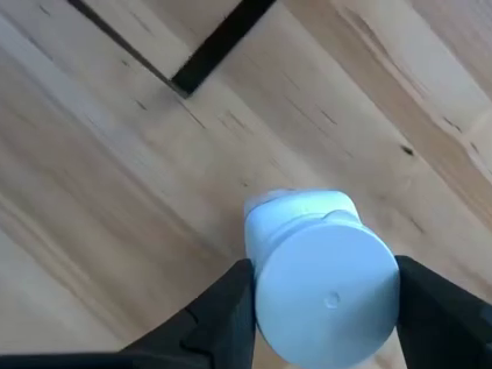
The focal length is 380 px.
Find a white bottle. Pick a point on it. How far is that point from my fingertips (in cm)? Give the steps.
Where the fingertips would meet: pixel (325, 274), depth ~ 10.9 cm
White bottle: pixel (323, 262), depth ~ 9.3 cm
Ahead = object depth - fingertip depth = 9.3 - 10.9 = -1.6 cm
Right of the fingertips ~ -0.2 cm
Down from the fingertips ~ -0.6 cm
Distance = sqrt(ahead**2 + right**2 + down**2) = sqrt((-1.6)**2 + (-0.2)**2 + (-0.6)**2) = 1.7 cm
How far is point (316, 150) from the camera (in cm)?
18.4
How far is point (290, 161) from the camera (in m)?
0.183
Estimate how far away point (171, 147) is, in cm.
17.5
